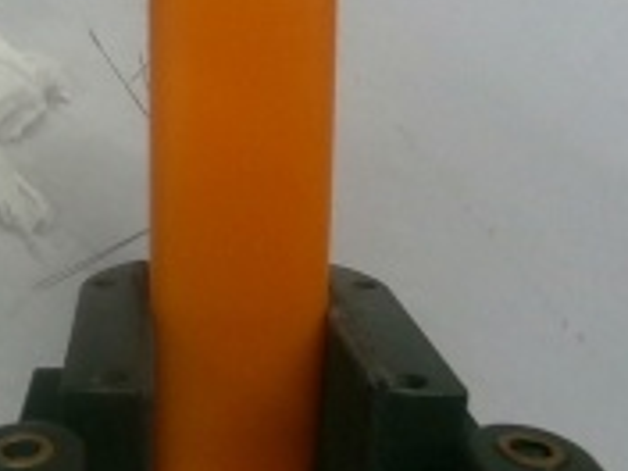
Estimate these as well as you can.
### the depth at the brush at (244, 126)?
8.7 cm.

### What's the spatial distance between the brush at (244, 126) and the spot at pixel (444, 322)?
12.2 cm.

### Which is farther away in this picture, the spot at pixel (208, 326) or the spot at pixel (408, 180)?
The spot at pixel (408, 180).

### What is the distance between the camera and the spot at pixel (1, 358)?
17.6 cm.

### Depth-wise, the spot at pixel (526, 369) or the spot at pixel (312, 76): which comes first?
The spot at pixel (312, 76).

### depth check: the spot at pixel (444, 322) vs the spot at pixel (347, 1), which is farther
The spot at pixel (347, 1).

